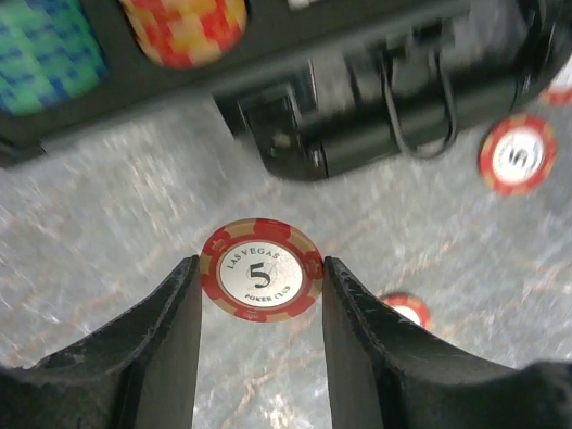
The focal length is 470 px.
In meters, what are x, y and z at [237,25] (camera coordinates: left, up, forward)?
(0.016, 0.062, 0.153)

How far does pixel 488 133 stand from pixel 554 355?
5.69 inches

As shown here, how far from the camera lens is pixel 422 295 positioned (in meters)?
0.257

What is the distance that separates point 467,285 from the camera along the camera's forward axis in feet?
0.847

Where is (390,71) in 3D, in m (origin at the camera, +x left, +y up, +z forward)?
(-0.042, 0.058, 0.191)

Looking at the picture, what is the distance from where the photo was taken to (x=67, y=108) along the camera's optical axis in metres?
0.156

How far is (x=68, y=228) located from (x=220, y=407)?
129 millimetres

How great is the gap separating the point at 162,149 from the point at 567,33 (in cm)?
17.5

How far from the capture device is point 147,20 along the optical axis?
14.7cm

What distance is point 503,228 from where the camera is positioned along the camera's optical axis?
25.0 centimetres

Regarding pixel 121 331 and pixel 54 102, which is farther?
pixel 54 102

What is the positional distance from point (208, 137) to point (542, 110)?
163mm

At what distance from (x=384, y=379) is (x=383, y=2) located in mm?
133

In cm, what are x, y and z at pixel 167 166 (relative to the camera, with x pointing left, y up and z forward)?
(5.6, 2.2, 21.8)

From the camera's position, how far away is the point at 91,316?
0.237 m

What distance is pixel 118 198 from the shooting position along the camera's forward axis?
220mm

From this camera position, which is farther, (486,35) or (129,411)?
(486,35)

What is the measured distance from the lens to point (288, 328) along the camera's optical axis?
0.830ft

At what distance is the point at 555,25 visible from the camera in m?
0.177

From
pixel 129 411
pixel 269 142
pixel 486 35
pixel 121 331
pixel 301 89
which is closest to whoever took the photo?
pixel 129 411

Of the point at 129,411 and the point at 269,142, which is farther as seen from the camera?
the point at 269,142

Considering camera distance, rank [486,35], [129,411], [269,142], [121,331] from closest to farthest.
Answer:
[129,411]
[121,331]
[269,142]
[486,35]

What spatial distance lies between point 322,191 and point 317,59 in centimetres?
8.2
